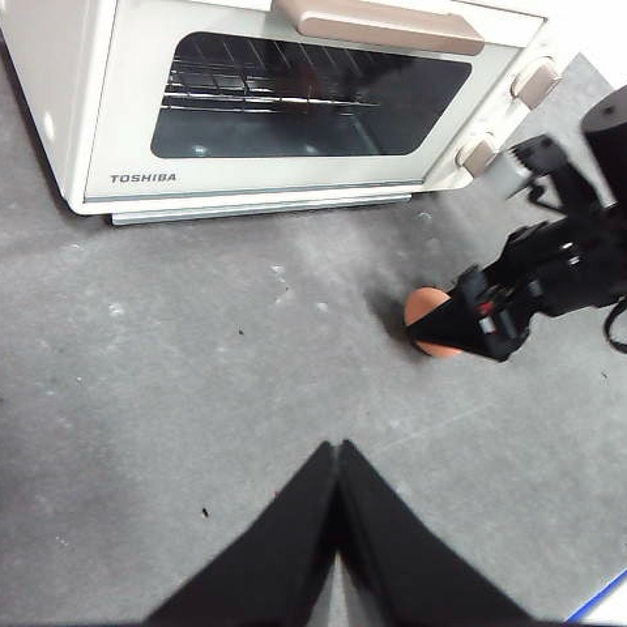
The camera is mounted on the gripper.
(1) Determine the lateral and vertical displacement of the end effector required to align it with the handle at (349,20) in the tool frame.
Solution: Right by 5 mm; up by 104 mm
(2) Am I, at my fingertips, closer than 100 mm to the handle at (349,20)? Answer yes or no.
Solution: No
